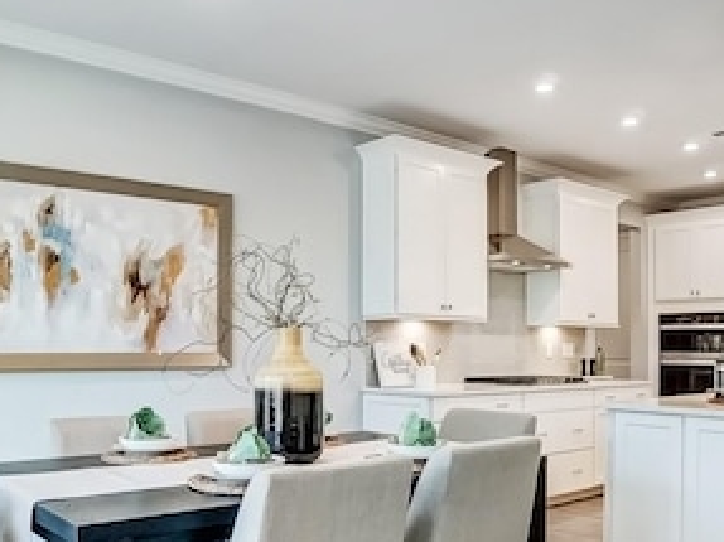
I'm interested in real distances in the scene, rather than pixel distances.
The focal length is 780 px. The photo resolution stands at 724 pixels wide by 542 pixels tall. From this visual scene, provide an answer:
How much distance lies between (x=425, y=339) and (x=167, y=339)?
84.7 inches

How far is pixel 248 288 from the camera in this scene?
4533mm

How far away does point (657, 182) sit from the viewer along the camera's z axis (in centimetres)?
728

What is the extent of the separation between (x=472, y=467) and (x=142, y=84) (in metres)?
2.89

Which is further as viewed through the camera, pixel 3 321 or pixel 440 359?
pixel 440 359

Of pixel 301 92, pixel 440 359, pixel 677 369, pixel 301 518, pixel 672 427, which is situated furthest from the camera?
pixel 677 369

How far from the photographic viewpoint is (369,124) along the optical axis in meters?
5.26

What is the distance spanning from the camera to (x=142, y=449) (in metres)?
2.70

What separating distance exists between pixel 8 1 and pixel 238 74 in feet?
4.20

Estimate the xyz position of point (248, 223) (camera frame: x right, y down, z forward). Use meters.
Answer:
(-0.67, -0.26, 4.58)

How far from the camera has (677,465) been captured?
3.47m

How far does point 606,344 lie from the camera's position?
7.44 m

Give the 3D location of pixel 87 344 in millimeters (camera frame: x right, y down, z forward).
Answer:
(-1381, 372, 3806)

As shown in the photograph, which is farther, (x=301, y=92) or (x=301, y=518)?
(x=301, y=92)

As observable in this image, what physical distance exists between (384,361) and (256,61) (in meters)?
2.10

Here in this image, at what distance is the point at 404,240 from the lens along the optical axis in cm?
509

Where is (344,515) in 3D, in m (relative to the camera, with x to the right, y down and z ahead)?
(-0.05, 0.60, 1.85)

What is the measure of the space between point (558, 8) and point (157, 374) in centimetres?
262

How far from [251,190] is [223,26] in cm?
109

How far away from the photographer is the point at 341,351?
504 cm

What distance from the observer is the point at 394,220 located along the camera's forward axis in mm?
5056

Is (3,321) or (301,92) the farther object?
(301,92)

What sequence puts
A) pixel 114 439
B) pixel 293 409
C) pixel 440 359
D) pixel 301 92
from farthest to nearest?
pixel 440 359 → pixel 301 92 → pixel 114 439 → pixel 293 409
